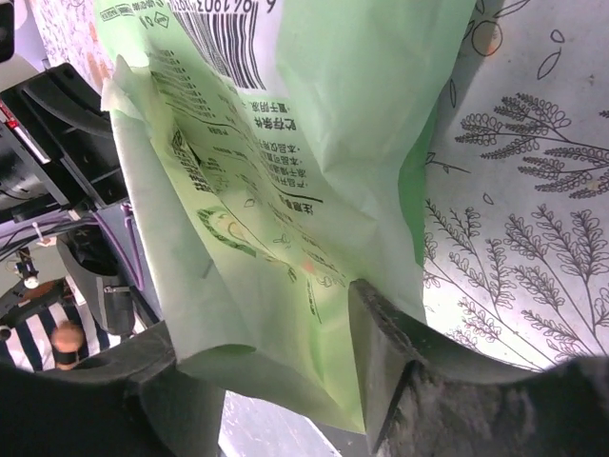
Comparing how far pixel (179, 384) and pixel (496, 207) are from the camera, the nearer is pixel (179, 384).
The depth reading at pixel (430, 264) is 17 cm.
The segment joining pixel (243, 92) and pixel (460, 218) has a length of 9 cm.
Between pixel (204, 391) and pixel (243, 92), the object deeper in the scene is pixel (243, 92).
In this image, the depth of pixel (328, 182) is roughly 12 cm.
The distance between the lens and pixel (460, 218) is 15 cm.
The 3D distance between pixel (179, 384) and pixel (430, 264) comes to 12 cm.
